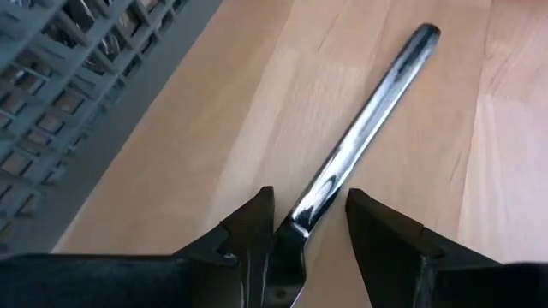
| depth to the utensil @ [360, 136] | 0.099 meters |
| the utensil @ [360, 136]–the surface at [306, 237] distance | 0.040 meters |
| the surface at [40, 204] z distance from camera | 0.096 meters |
